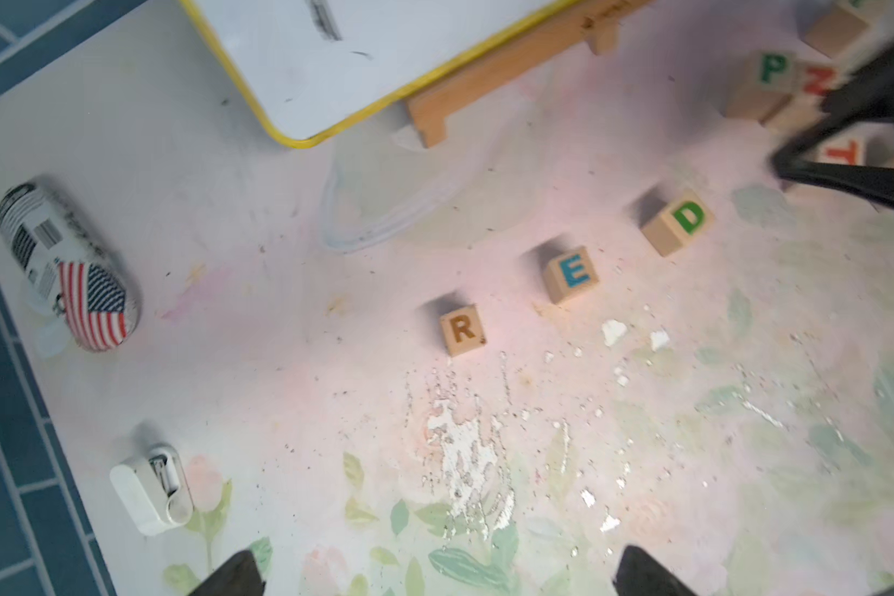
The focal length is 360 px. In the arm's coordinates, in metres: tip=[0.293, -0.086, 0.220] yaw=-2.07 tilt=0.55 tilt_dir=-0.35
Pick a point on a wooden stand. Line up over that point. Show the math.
Wooden stand: pixel (588, 20)
Going straight down, the gripper lands at: (460, 429)
Gap right in the image ≈ 0.091 m
Gap up in the image ≈ 0.270 m
Image right, in the arm's axes = (cos(yaw), sin(yaw)) = (cos(-2.07), sin(-2.07)) = (-0.479, -0.878)
Image up, in the arm's axes = (-sin(yaw), cos(yaw)) = (0.878, -0.479)
Move = gap right × image right + gap up × image up = 0.091 × (-0.479, -0.878) + 0.270 × (0.878, -0.479) = (0.193, -0.209) m
New position = tip + move = (0.293, -0.086) + (0.193, -0.209) = (0.486, -0.295) m
Distance to move = √(0.193² + (-0.209)²) = 0.284 m
Already lined up (within 0.02 m)? 0.284 ≥ 0.02, so no
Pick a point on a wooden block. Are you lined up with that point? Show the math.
Wooden block: pixel (461, 324)
Going straight down, the gripper lands at: (460, 429)
Gap right in the image ≈ 0.002 m
Gap up in the image ≈ 0.077 m
Image right, in the arm's axes = (cos(yaw), sin(yaw)) = (cos(-2.07), sin(-2.07)) = (-0.479, -0.878)
Image up, in the arm's axes = (-sin(yaw), cos(yaw)) = (0.878, -0.479)
Move = gap right × image right + gap up × image up = 0.002 × (-0.479, -0.878) + 0.077 × (0.878, -0.479) = (0.067, -0.039) m
New position = tip + move = (0.293, -0.086) + (0.067, -0.039) = (0.360, -0.125) m
Distance to move = √(0.067² + (-0.039)²) = 0.078 m
Lined up (within 0.02 m)? 0.078 ≥ 0.02, so no
